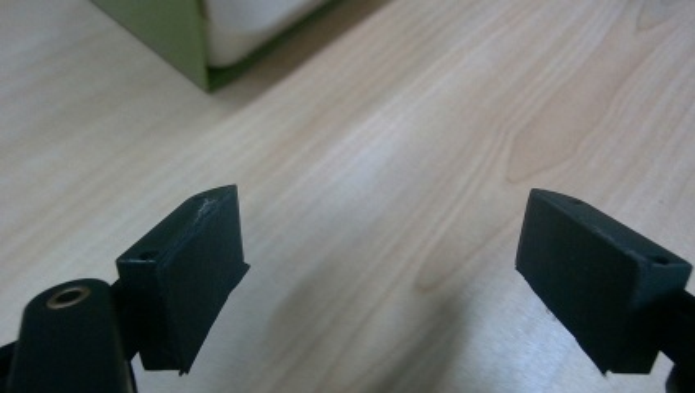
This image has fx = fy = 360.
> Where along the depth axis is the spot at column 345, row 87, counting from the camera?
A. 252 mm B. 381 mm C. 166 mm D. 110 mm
C. 166 mm
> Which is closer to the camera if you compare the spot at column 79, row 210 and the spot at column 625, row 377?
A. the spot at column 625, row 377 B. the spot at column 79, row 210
A. the spot at column 625, row 377
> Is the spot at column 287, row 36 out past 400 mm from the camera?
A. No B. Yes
A. No
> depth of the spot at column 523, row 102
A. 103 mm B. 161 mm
B. 161 mm
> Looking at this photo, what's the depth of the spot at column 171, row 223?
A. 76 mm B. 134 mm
A. 76 mm
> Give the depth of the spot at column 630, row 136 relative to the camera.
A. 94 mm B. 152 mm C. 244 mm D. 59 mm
B. 152 mm
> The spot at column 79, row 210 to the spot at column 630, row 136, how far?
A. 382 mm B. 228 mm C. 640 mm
B. 228 mm
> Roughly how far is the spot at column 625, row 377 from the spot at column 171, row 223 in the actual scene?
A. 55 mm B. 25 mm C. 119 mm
C. 119 mm
